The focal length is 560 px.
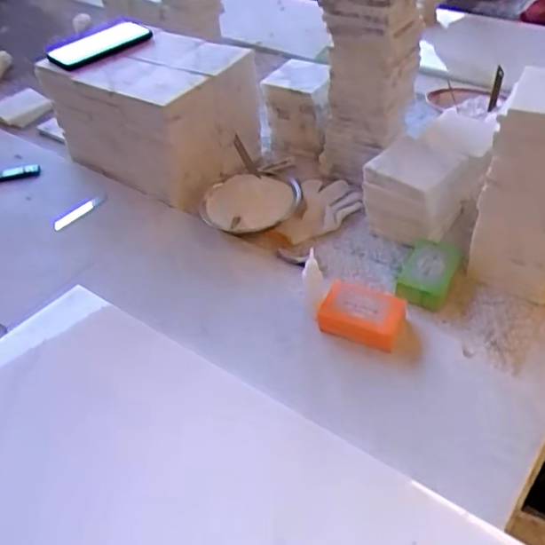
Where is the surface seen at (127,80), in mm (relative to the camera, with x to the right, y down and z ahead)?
(-224, -296, 859)

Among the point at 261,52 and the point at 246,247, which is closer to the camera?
the point at 246,247

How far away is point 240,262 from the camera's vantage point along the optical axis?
795 millimetres

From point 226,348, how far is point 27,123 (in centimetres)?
77.2

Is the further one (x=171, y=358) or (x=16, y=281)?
(x=16, y=281)

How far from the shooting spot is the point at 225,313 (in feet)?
2.36

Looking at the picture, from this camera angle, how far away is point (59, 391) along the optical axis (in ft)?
2.08

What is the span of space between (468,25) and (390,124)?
27.81 inches

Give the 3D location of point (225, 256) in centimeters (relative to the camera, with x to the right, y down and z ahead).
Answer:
(-6.9, -2.4, 80.7)

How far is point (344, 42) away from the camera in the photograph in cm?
82.6

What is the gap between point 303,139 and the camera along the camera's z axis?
0.98m

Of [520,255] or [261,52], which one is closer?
[520,255]

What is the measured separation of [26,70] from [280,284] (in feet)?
3.28

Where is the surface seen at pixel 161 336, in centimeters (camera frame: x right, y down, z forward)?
(-13.8, 8.0, 69.2)

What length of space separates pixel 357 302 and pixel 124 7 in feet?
3.61

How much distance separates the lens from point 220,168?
964 mm

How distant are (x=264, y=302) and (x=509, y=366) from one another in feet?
1.00

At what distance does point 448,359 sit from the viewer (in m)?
0.66

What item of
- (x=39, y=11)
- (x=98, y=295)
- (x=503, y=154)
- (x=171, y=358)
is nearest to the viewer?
(x=503, y=154)

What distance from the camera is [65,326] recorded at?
70.6cm

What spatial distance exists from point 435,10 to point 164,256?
0.96 meters

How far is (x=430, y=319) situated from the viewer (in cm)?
69.3

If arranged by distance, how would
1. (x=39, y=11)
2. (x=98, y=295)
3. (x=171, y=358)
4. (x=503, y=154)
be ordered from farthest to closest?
(x=39, y=11) > (x=98, y=295) > (x=171, y=358) > (x=503, y=154)
